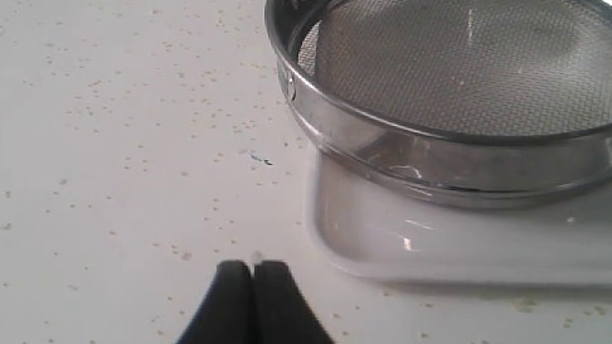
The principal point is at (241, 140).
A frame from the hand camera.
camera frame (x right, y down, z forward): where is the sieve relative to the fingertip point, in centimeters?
(11.9, -8.6, 22.5)

